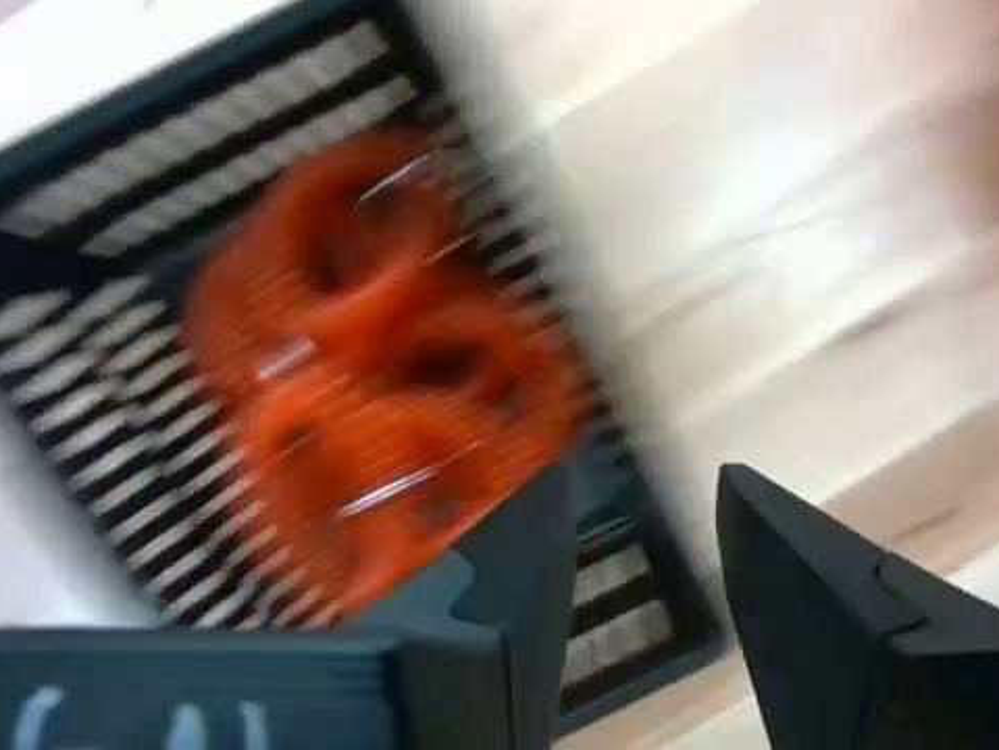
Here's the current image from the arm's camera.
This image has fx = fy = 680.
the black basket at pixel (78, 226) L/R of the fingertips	left
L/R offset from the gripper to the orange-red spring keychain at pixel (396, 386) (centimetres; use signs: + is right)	-6
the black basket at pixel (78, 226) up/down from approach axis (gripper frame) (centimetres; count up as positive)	4
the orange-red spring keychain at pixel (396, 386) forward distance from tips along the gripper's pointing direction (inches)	2
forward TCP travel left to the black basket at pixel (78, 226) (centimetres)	5
